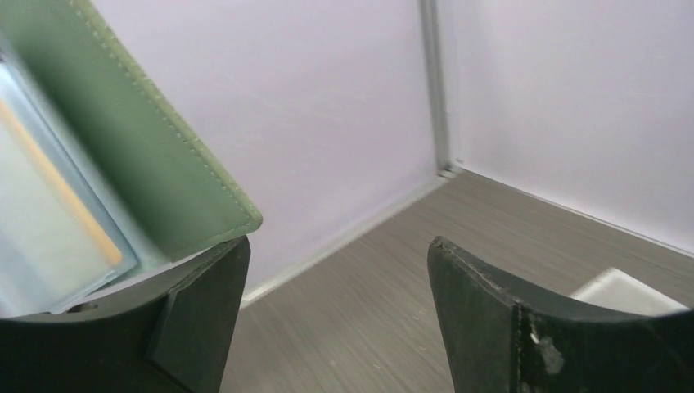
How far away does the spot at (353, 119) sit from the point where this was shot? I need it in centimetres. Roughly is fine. 77 centimetres.
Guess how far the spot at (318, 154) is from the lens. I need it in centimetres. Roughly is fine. 76 centimetres.
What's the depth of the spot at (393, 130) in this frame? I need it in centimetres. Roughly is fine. 84 centimetres.
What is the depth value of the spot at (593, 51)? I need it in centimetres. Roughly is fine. 55 centimetres.
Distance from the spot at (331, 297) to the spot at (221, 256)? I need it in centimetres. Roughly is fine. 56 centimetres.
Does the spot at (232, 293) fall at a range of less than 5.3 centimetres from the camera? No.
